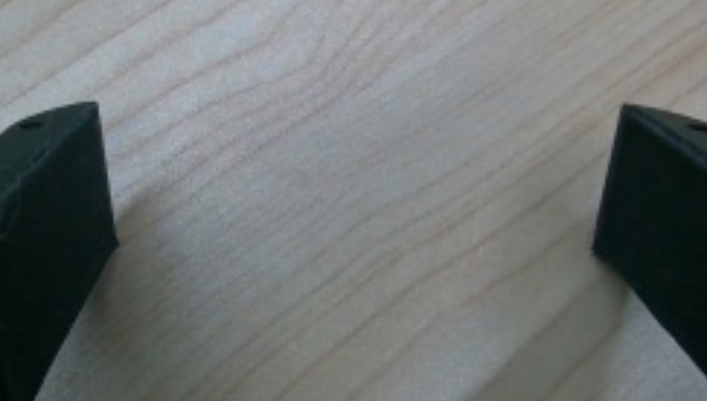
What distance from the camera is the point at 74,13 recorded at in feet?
0.396

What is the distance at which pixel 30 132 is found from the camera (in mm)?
84

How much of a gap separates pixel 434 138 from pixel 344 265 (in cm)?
3.0

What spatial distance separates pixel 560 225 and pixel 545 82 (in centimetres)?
2.9

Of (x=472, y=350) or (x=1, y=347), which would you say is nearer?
(x=1, y=347)

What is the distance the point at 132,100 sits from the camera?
11.6 centimetres

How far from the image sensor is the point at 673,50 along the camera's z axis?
0.420 feet

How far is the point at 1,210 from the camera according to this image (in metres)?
0.067

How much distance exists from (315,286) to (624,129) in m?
0.053

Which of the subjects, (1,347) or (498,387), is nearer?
(1,347)

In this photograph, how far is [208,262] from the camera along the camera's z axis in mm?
107

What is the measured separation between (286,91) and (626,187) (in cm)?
6.1

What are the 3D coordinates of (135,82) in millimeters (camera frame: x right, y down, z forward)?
(-42, -23, 117)

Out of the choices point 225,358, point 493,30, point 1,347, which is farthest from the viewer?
point 493,30

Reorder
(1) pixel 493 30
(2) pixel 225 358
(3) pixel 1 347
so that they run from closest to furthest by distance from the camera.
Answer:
(3) pixel 1 347 < (2) pixel 225 358 < (1) pixel 493 30

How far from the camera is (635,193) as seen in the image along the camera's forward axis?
0.088m

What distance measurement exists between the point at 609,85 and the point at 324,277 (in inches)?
2.64

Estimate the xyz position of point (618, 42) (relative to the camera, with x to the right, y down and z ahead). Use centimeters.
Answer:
(5.3, -3.2, 12.8)

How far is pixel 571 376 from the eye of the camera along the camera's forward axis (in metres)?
0.106

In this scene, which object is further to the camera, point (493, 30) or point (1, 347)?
point (493, 30)

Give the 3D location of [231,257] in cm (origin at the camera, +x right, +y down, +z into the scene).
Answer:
(-2.1, 1.0, 10.8)

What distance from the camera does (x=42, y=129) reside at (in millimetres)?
85

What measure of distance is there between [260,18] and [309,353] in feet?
0.215
